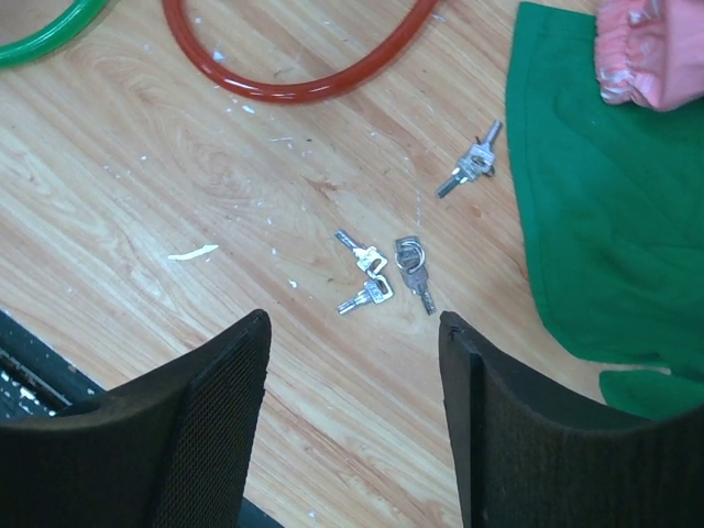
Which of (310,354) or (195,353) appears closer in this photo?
(195,353)

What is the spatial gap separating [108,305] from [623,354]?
14.13 inches

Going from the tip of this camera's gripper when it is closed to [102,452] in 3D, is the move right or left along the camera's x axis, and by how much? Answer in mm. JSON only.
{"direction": "left", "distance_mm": 31}

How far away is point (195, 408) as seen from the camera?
0.288 ft

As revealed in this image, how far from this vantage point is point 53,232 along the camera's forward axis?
0.328 meters

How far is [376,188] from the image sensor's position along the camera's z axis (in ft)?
1.106

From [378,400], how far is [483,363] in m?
0.254

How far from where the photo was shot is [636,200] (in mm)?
332

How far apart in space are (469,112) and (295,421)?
0.254 meters

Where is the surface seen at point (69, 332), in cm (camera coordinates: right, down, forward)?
(-19.1, 4.7, 32.9)

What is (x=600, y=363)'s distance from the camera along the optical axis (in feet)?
1.134

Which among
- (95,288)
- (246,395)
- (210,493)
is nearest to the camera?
(210,493)

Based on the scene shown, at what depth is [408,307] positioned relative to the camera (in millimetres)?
339

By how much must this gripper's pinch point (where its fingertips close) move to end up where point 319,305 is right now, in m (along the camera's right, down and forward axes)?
(-0.024, 0.010, 0.187)

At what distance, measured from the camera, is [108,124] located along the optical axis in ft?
1.078

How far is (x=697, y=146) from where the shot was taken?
343mm

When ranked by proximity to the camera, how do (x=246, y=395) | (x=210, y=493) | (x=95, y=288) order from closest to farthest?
1. (x=210, y=493)
2. (x=246, y=395)
3. (x=95, y=288)

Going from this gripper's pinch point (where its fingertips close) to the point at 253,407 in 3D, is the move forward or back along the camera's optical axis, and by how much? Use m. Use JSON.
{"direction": "back", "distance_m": 0.021}

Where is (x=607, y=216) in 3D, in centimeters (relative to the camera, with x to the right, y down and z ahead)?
(18.4, -3.4, 33.1)

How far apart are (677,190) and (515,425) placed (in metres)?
0.360

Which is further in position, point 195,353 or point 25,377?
point 25,377

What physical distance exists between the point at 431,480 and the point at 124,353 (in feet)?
0.768

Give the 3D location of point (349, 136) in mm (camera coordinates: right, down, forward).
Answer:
(-2, -90, 336)

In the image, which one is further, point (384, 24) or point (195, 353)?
point (384, 24)

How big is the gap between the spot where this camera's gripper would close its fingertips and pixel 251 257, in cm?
19.9

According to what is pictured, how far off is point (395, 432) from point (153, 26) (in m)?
0.331

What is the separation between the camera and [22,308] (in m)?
0.327
